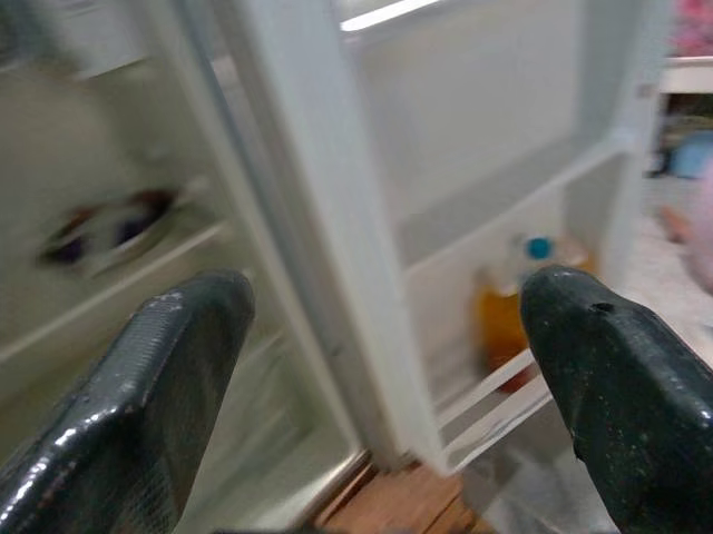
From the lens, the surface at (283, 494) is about 68.1 cm away.
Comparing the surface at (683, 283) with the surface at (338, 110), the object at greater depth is the surface at (683, 283).
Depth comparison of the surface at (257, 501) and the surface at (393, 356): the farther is the surface at (257, 501).
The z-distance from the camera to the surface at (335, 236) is 39.0 cm.
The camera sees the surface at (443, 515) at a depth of 69.0 cm.
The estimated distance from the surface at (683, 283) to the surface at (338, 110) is 110.1 cm.
